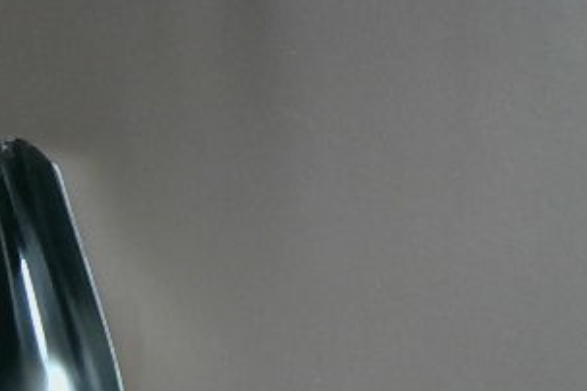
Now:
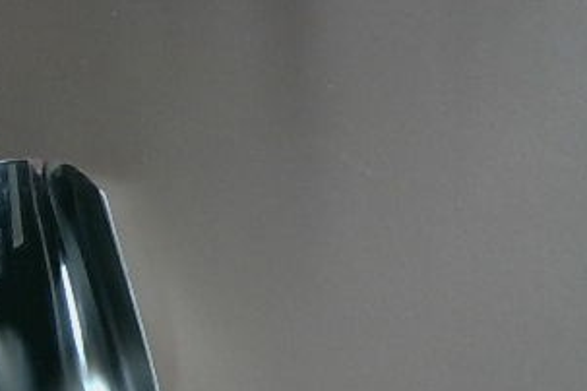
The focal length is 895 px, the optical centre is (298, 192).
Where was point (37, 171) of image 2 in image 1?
out of view
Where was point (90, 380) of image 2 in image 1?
[50, 363]
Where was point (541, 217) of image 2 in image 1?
[514, 184]
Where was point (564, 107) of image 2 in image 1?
[536, 69]
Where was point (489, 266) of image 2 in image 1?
[461, 235]
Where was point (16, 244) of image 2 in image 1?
out of view
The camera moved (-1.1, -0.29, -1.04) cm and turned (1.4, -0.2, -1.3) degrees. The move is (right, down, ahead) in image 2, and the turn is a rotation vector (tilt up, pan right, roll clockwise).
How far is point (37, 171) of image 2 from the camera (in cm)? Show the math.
Match in image 1: out of view, so can't triangulate
Depth by eye ≈ 30.3 cm
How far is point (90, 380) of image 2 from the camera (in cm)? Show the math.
Match in image 1: (50, 363)
Lens distortion: small
Corrected for the turn = (50, 363) rotated by (-1.4, 0.2, 1.3) degrees = (48, 380)
Parallax in x = 48 − 90 = -42 px
Pixels from centre = 48 − 298 = -250 px
Depth = (focal length × move right − pixels from centre × move ahead) ÷ parallax = (895 × (-1.1) − (-250) × (-1.04)) ÷ (-42) = (-984.5 − 260) ÷ (-42) = -1244.5 ÷ (-42) = 29.6 cm
